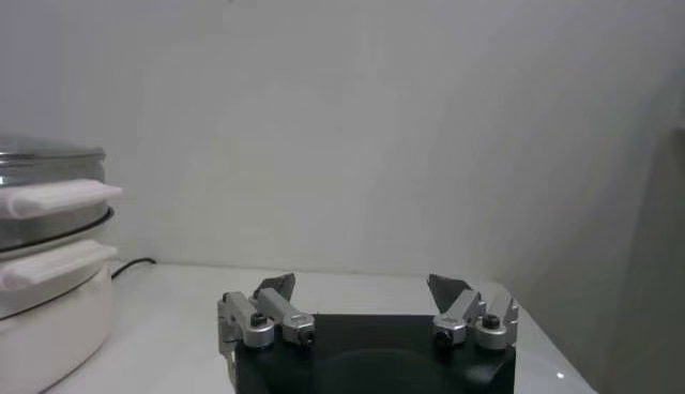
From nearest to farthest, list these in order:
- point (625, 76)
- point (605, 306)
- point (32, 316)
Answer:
1. point (32, 316)
2. point (625, 76)
3. point (605, 306)

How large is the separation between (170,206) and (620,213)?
0.791 meters

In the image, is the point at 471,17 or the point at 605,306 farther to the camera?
the point at 605,306

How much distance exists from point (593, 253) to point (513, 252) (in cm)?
13.7

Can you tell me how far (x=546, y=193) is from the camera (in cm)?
59.0

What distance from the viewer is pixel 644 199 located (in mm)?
579

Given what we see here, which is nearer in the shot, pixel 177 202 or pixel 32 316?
pixel 32 316

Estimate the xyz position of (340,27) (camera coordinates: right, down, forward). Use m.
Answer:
(-0.009, -0.278, 0.568)

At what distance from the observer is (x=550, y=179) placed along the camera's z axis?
1.920 feet

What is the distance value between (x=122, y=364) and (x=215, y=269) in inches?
10.64

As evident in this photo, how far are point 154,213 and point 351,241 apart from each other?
0.372 meters

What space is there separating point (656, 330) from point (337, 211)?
0.606 metres

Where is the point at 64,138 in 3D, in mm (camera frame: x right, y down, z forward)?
(-522, -111, 644)

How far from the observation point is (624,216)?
58.7 centimetres

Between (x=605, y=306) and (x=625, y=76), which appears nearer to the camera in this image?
(x=625, y=76)

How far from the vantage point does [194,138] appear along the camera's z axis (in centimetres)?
62.1

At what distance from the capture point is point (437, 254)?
623 mm

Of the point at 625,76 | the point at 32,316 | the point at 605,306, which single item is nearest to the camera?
the point at 32,316

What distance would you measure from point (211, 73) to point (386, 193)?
1.199 ft

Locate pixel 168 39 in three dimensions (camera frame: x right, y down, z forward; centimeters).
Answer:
(-30.5, -27.3, 59.5)

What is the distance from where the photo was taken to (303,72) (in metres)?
0.585

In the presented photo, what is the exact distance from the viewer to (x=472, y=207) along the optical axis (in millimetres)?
603

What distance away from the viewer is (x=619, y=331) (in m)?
0.627
